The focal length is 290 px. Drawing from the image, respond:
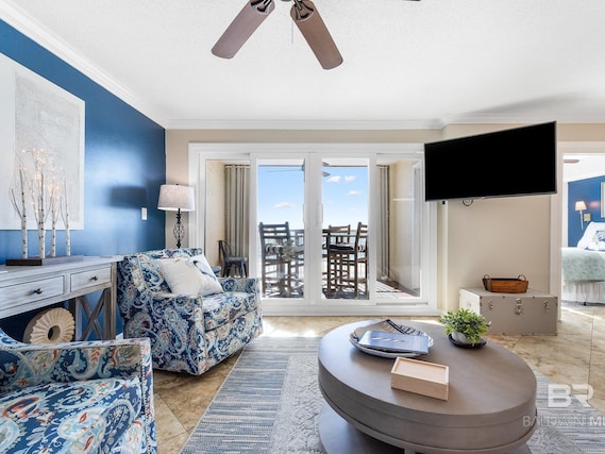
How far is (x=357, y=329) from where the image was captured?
1.68 m

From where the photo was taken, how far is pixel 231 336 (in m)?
2.22

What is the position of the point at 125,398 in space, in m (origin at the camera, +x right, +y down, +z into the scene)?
(-0.63, 0.61, 1.05)

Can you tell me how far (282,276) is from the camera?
3599 mm

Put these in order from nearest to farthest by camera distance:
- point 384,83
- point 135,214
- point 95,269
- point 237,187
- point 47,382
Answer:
1. point 47,382
2. point 95,269
3. point 384,83
4. point 135,214
5. point 237,187

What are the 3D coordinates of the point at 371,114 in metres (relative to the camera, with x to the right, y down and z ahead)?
(0.77, -1.24, 3.14)

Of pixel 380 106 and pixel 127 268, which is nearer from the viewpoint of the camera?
pixel 127 268

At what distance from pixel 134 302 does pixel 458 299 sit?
3124mm

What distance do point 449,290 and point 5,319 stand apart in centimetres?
363

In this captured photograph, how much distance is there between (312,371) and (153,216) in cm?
236

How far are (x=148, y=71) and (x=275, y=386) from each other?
2.60 meters

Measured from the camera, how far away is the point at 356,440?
126cm

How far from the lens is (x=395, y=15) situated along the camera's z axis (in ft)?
5.42

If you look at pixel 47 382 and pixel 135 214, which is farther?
pixel 135 214

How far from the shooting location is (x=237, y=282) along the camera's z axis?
2644 millimetres

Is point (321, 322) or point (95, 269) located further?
point (321, 322)

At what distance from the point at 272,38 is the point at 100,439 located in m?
2.19

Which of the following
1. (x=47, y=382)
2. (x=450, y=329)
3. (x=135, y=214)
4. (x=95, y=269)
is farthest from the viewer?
(x=135, y=214)

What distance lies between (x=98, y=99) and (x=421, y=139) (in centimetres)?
321

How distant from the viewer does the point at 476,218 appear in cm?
314

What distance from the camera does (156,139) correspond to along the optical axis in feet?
10.7

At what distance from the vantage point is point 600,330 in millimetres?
2817

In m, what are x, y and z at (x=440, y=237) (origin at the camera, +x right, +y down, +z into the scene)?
(1.65, 0.13, 3.34)
